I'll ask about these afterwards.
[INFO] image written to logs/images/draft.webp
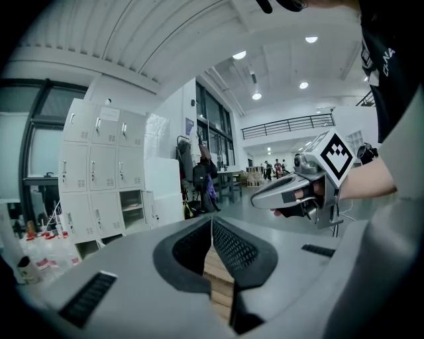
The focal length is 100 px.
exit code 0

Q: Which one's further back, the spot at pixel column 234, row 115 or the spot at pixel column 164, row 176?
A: spot at pixel column 234, row 115
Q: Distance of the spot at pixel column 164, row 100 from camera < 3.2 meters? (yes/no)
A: Yes
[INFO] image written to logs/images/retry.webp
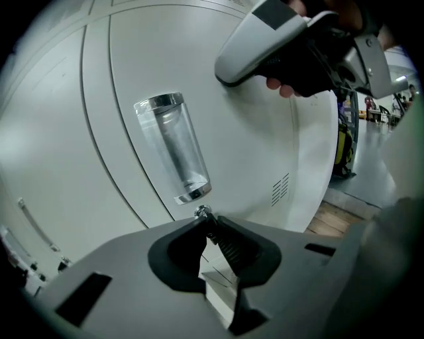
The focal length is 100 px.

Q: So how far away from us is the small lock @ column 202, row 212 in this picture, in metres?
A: 0.13
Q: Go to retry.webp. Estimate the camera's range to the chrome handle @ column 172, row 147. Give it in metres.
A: 0.09
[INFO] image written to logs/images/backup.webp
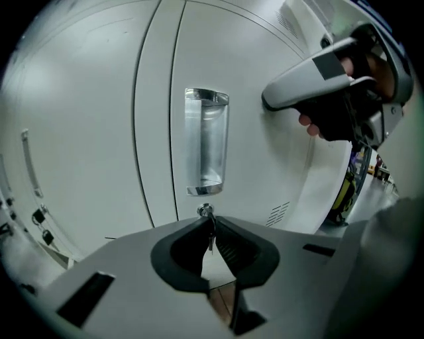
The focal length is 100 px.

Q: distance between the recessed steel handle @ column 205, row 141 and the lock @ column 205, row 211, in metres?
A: 0.09
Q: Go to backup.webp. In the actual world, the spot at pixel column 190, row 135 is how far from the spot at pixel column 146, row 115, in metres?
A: 0.05
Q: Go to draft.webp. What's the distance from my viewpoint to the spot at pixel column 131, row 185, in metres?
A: 0.95
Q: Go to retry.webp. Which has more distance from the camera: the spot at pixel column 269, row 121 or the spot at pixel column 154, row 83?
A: spot at pixel column 269, row 121
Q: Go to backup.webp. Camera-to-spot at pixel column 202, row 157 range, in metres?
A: 0.11
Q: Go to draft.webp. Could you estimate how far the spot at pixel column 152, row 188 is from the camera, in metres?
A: 1.12
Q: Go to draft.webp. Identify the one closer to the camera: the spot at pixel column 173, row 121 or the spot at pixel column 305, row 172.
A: spot at pixel column 305, row 172
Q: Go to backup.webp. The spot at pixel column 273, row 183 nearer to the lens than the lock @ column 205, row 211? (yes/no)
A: No
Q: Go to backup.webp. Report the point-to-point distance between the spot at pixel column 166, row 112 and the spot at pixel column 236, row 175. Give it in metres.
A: 0.11
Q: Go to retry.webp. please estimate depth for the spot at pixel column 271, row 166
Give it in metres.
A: 0.17
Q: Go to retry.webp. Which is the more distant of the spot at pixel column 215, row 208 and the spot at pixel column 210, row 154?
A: spot at pixel column 215, row 208
